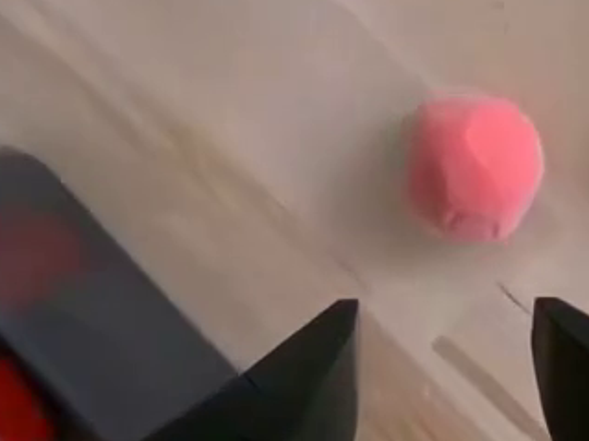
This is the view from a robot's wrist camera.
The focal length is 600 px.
[request] How far from the camera would you say the spot at pixel [26, 423] is (cm)?
[reply] 16.1cm
[request] Say the depth of the spot at pixel [521, 292]. In cm, please.
[reply] 14.0cm
[request] When you look at this photo, can you tell me which of the two, the spot at pixel [305, 369] or the spot at pixel [156, 349], is positioned farther away from the camera that took it?
[reply] the spot at pixel [156, 349]
[request] i need the depth for the spot at pixel [471, 375]
In cm, please.
[reply] 14.9cm
[request] Estimate the camera's range to the spot at pixel [239, 222]. In cm, please.
[reply] 15.9cm
[request] depth from camera for the spot at pixel [403, 392]
In cm, please.
[reply] 15.6cm
[request] How much distance lies between the spot at pixel [521, 292] and the spot at pixel [26, 423], point to point (cm)?
[reply] 12.7cm
